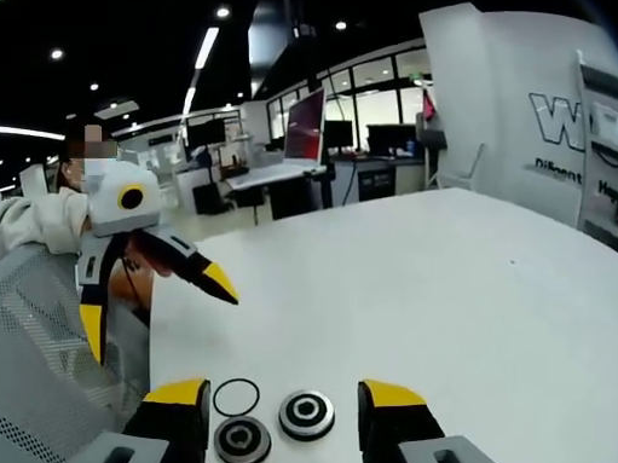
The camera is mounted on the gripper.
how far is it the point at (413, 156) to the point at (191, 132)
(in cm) Looks like 251.3 centimeters.
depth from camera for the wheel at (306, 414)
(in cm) Roughly 15.2 centimeters from the viewpoint.
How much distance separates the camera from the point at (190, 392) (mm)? The depth is 76 millimeters.
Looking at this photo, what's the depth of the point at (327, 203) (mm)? It's roughly 833 millimeters from the lens.
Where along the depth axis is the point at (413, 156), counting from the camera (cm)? The depth is 219.6 centimeters.
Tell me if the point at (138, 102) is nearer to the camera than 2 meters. nope
